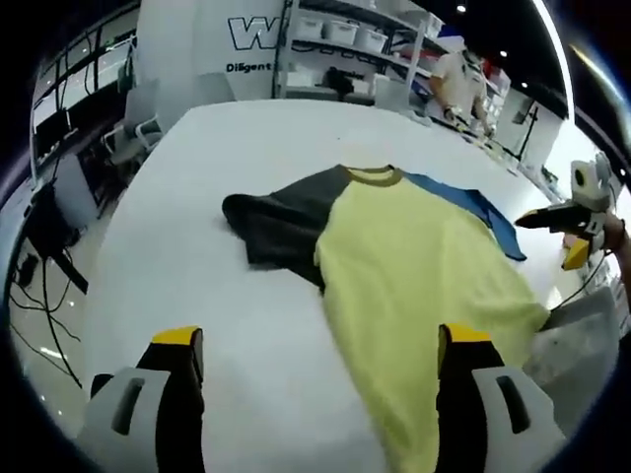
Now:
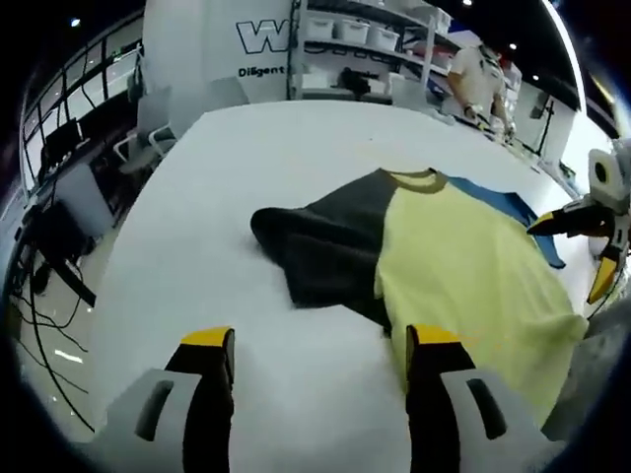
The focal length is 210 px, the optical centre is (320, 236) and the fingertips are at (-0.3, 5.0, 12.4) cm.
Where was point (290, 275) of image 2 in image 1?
[249, 246]
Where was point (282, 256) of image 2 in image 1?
[245, 232]
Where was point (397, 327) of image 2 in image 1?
[331, 290]
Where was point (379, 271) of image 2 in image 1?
[318, 245]
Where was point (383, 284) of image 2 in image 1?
[320, 255]
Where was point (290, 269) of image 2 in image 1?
[250, 241]
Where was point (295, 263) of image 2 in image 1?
[254, 237]
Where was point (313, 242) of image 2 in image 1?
[269, 221]
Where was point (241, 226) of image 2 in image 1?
[214, 209]
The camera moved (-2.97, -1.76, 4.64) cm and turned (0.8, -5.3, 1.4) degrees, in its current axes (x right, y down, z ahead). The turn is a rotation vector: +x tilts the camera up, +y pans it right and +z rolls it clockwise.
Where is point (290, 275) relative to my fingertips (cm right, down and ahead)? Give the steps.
In image 1: (249, 246)
Lens distortion: small
Corrected for the turn = (249, 246) rotated by (-0.8, 5.3, -1.4) degrees = (270, 250)
Parallax in y = 250 - 275 = -25 px
Pixels from centre = 250 - 236 = 14 px
Depth = (focal length * move down - pixels from centre * move ahead) / parallax = (210 * (-1.76) - 14 * 4.64) / (-25) = (-369.6 - 64.96) / (-25) = -434.56 / (-25) = 17.4 cm
Right of the camera = (x - centre x) * depth / focal length = (290 - 320) * 17.4 / 210 = -2.5 cm
Down from the camera = (y - centre y) * depth / focal length = (275 - 236) * 17.4 / 210 = 3.2 cm
Offset = (right, down, depth) - fingertips = (-2.5, 3.2, 17.4) - (-0.3, 5.0, 12.4) = (-2.2, -1.8, 5.0) cm
If I closed now, would that point be between the fingertips? no
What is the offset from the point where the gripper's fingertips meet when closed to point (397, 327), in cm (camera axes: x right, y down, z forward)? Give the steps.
In image 1: (331, 290)
Lens distortion: too large to triangulate
Depth ≈ 14.1 cm
Right of the camera ≈ 5.9 cm
Down from the camera ≈ 6.9 cm
Offset = (right, down, depth) - fingertips = (5.9, 6.9, 14.1) - (-0.3, 5.0, 12.4) = (6.2, 1.9, 1.7) cm
If I closed now, would that point be between the fingertips? no
